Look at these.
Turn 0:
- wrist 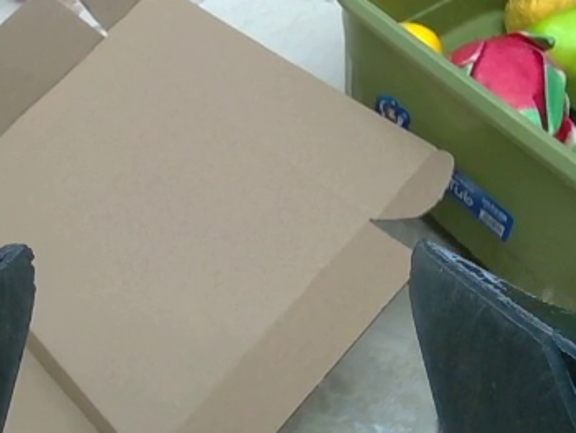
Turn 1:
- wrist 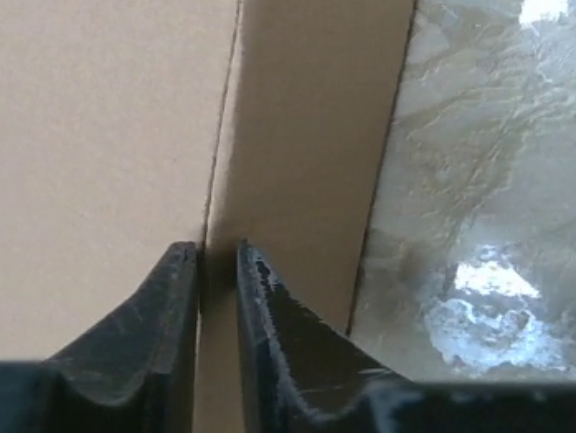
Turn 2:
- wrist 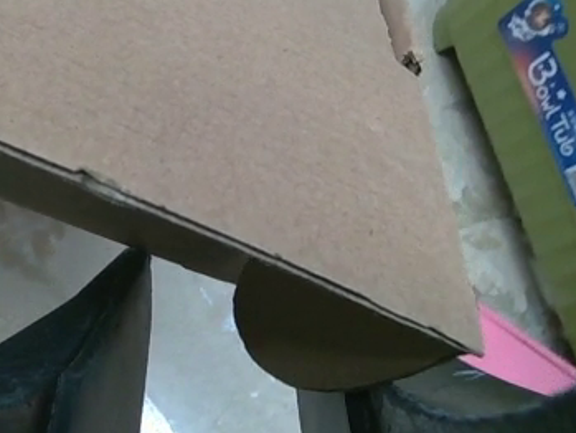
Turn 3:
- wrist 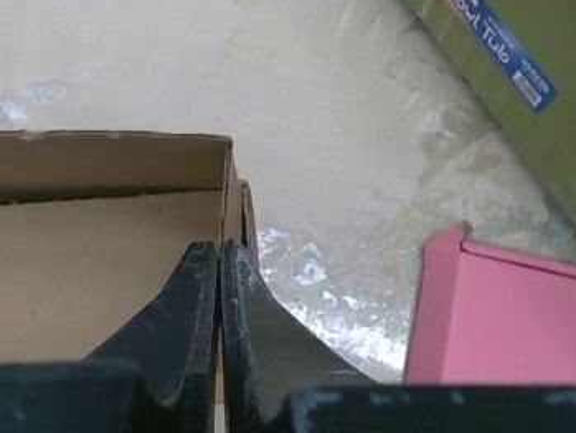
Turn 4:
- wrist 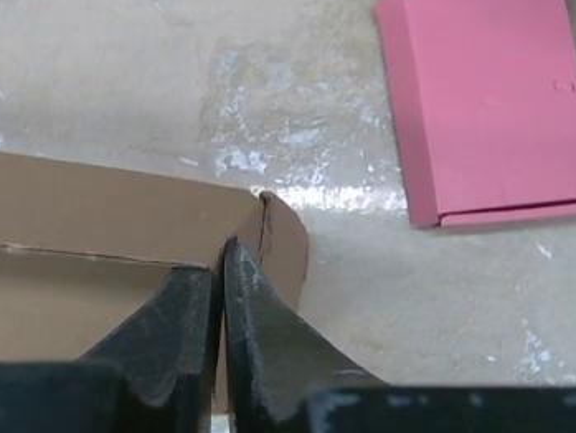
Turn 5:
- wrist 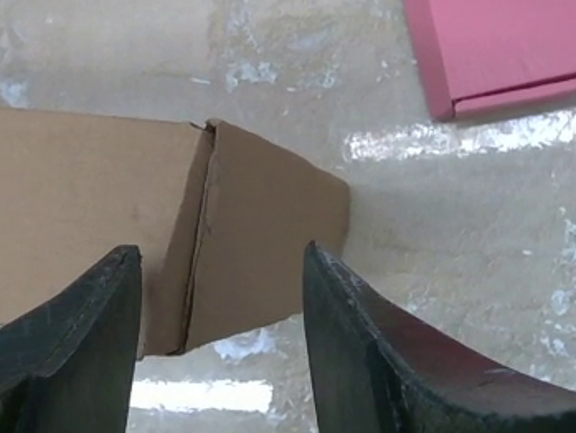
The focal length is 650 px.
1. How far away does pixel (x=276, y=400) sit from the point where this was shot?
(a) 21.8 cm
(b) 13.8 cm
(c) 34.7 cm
c
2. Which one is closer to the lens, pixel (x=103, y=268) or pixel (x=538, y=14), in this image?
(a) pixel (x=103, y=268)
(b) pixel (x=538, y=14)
a
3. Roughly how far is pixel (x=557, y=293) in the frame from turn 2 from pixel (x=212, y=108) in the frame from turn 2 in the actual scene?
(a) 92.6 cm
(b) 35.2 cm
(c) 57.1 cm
b
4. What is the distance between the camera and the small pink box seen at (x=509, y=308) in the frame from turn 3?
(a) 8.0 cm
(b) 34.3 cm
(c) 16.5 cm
b
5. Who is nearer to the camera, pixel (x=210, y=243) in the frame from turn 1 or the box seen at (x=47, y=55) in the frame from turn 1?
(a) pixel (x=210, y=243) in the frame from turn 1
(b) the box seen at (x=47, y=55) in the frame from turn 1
a
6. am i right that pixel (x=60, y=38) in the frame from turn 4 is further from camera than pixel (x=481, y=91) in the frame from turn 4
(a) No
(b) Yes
b
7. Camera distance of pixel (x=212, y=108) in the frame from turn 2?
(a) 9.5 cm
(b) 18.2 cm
a
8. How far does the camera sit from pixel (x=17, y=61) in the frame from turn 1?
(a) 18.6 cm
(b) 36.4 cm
a
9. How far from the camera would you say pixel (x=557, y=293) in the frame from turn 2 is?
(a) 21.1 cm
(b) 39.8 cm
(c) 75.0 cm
b
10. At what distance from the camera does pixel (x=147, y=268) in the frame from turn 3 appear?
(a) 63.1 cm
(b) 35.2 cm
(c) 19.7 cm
c
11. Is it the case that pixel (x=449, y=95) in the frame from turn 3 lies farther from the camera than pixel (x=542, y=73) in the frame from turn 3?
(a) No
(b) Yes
b
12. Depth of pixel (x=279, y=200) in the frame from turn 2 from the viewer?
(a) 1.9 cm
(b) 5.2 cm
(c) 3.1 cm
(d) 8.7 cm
d
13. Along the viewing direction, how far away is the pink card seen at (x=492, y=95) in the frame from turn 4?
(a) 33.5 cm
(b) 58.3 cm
a
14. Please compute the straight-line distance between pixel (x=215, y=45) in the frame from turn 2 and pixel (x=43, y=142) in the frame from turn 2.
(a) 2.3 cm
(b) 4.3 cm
b
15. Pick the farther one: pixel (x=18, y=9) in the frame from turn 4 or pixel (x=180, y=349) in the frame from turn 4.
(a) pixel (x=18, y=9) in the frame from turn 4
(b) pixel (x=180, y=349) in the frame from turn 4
a
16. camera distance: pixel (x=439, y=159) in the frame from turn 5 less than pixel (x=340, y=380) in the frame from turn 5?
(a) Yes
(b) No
b
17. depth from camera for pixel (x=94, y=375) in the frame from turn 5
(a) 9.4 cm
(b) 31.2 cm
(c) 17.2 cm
a
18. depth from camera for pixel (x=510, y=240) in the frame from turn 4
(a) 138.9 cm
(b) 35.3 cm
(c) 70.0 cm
b
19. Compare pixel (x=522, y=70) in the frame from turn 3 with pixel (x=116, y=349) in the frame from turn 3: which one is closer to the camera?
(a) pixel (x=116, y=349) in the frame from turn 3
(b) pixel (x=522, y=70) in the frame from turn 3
a
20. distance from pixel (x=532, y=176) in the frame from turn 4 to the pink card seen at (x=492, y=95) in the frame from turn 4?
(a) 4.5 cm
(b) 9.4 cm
a
